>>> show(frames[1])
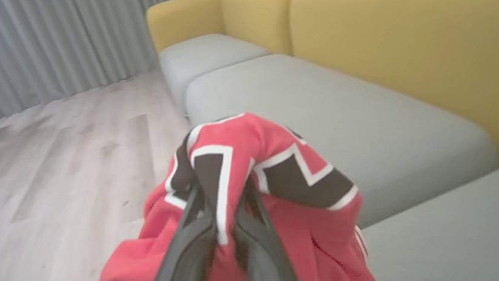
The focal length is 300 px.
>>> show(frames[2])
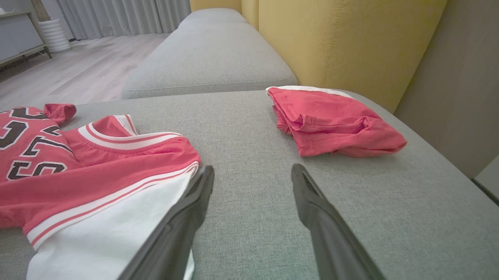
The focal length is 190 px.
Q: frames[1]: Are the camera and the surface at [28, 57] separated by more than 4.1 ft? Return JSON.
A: {"result": true}
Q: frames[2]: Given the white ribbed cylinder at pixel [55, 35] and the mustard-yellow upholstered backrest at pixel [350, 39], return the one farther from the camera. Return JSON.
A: {"result": "white ribbed cylinder"}
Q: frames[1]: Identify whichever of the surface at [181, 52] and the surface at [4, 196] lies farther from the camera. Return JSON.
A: {"result": "surface at [181, 52]"}
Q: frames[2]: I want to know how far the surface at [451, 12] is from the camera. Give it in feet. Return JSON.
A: {"result_ft": 1.4}
